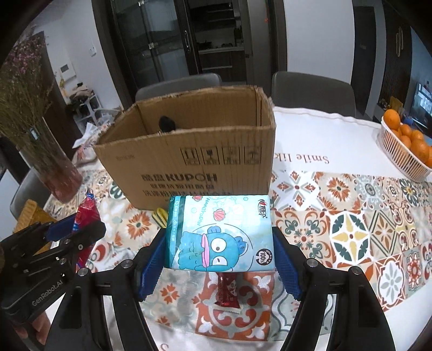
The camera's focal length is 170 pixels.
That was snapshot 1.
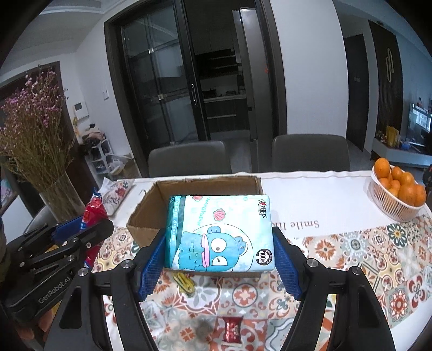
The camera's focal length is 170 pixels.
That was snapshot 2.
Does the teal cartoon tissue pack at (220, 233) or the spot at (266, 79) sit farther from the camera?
the spot at (266, 79)

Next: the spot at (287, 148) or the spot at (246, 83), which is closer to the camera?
the spot at (287, 148)

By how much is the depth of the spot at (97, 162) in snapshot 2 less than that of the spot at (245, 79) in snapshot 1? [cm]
109.5 centimetres

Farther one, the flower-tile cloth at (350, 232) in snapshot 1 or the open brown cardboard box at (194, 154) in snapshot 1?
the flower-tile cloth

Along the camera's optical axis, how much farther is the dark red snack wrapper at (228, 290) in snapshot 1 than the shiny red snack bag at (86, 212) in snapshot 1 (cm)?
approx. 5.7 centimetres

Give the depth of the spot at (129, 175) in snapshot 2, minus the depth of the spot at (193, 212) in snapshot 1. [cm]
152.2 centimetres

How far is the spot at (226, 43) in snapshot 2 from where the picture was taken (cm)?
approx. 232.9 centimetres

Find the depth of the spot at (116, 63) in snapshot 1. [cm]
approx. 103.5 centimetres

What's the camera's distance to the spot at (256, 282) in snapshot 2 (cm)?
approx. 28.2 centimetres

